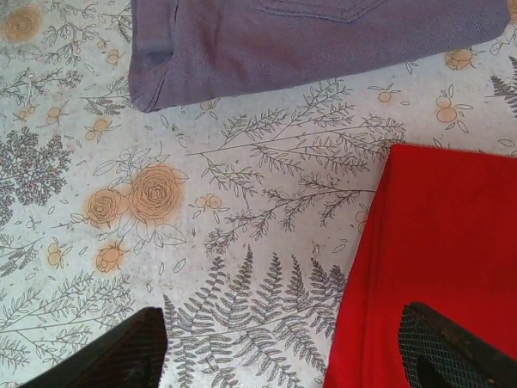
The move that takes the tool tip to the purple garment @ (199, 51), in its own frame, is 2in left, 3in up and 7in forward.
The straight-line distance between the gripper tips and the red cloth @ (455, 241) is 6in.
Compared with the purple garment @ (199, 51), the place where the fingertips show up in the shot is lower.
